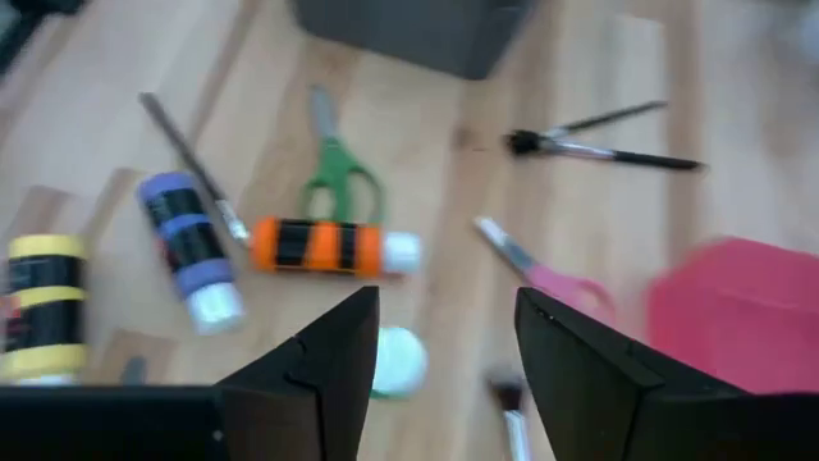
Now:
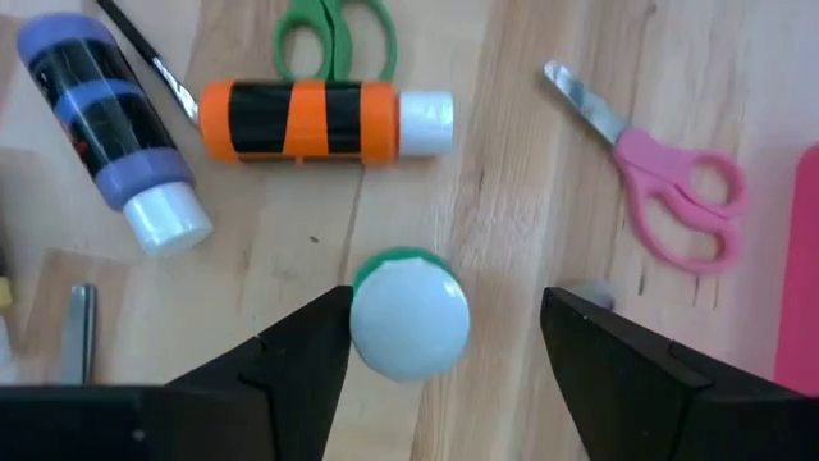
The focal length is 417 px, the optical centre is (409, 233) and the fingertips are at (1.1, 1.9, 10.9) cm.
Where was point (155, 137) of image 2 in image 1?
[217, 251]
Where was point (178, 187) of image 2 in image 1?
[228, 285]
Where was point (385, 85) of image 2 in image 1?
[374, 227]
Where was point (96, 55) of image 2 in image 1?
[189, 199]
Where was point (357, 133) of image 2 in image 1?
[353, 257]
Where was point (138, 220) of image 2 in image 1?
[198, 307]
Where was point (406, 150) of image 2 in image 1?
[386, 269]
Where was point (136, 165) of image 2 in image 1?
[202, 269]
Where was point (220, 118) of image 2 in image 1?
[266, 242]
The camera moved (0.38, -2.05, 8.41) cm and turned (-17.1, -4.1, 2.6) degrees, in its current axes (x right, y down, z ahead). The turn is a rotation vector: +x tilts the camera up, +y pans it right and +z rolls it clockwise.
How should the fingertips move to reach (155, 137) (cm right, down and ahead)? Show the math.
In image 1: (217, 251)
Lens distortion: small
With the camera's turn undone = (217, 251) rotated by (17.1, 4.1, -2.6) degrees = (245, 134)
Parallax in x = 245 - 155 = 90 px
Pixels from centre = 245 - 409 = -164 px
Depth = (focal length × move right - pixels from centre × move ahead) / parallax = (417 × 0.38 - (-164) × 8.41) / 90 = (158.46 - (-1379.24)) / 90 = 1537.7 / 90 = 17.1 cm
Right of the camera = (x - centre x) × depth / focal length = (155 - 409) × 17.1 / 417 = -10.4 cm
Down from the camera = (y - centre y) × depth / focal length = (137 - 233) × 17.1 / 417 = -3.9 cm
Offset = (right, down, depth) - fingertips = (-10.4, -3.9, 17.1) - (1.1, 1.9, 10.9) = (-11.5, -5.8, 6.2) cm
Would the fingertips close on that exact spot? no
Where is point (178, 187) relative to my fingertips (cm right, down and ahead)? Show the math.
In image 1: (228, 285)
Lens distortion: small
With the camera's turn undone = (228, 285) rotated by (17.1, 4.1, -2.6) degrees = (261, 167)
Parallax in x = 261 - 178 = 83 px
Pixels from centre = 261 - 409 = -148 px
Depth = (focal length × move right - pixels from centre × move ahead) / parallax = (417 × 0.38 - (-148) × 8.41) / 83 = (158.46 - (-1244.68)) / 83 = 1403.14 / 83 = 16.9 cm
Right of the camera = (x - centre x) × depth / focal length = (178 - 409) × 16.9 / 417 = -9.4 cm
Down from the camera = (y - centre y) × depth / focal length = (187 - 233) × 16.9 / 417 = -1.9 cm
Offset = (right, down, depth) - fingertips = (-9.4, -1.9, 16.9) - (1.1, 1.9, 10.9) = (-10.5, -3.8, 6.0) cm
Would the fingertips close on that exact spot? no
